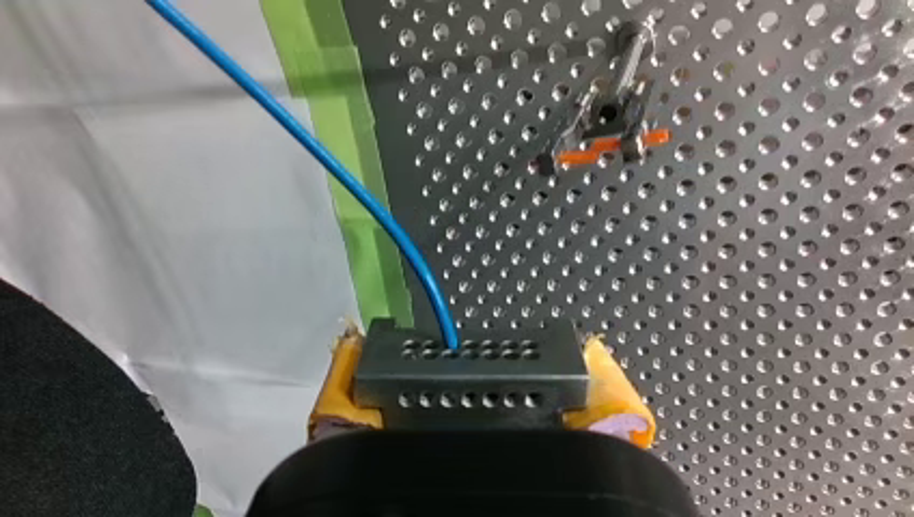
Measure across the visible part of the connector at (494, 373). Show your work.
True size ~ 4.0 cm
Opposite edges: (354, 373), (587, 373)
Apparent size = 587 - 354 = 233 px
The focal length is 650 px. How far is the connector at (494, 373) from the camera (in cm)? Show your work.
Depth = focal length * true size / apparent size = 650 * 4.0 / 233 = 11.2 cm
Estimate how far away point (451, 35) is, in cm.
34.6
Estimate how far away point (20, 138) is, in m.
0.495
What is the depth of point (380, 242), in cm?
43.0
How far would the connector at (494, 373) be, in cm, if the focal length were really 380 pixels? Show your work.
Depth = focal length * true size / apparent size = 380 * 4.0 / 233 = 6.5 cm
